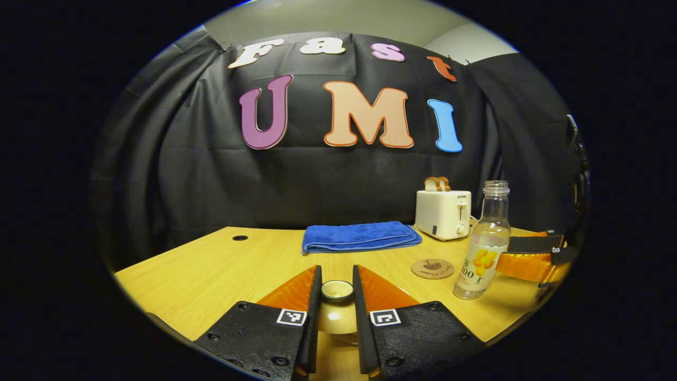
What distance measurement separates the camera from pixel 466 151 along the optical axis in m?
0.575

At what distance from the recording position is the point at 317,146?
0.585 meters

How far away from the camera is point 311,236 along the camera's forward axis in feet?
1.555

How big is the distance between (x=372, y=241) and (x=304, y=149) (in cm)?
42.0

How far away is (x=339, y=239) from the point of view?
0.465 m

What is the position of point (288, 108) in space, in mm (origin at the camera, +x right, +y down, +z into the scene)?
(-187, -378, 562)

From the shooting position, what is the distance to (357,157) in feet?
1.957

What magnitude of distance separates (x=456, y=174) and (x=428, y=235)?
1.164 ft

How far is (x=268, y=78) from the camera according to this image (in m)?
0.546

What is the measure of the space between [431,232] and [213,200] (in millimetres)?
817

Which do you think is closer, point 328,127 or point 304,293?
point 304,293

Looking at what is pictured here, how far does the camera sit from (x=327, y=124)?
1.890 ft

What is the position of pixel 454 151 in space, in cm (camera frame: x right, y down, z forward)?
(51.7, -21.4, 59.1)

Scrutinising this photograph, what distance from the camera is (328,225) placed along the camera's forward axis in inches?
24.64

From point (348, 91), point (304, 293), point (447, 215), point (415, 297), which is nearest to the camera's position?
point (304, 293)

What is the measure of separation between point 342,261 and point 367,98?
2.146 feet

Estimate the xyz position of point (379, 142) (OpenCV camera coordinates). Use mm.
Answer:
(160, -220, 592)

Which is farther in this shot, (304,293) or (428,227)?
(428,227)

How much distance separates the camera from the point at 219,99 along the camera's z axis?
20.48 inches

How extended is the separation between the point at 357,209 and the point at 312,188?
18.4 cm

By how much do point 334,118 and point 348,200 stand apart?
351 millimetres

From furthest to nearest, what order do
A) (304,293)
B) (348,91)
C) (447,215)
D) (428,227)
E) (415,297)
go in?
(348,91)
(428,227)
(447,215)
(415,297)
(304,293)
